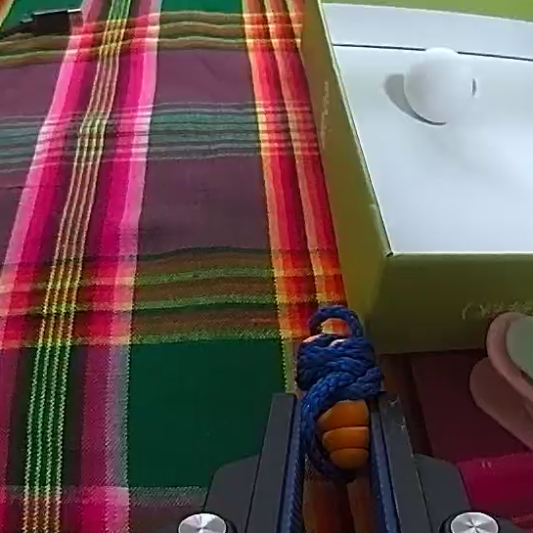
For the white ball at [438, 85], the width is 2.4cm.
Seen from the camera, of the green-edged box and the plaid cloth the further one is the green-edged box.
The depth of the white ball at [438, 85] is 19.5cm.
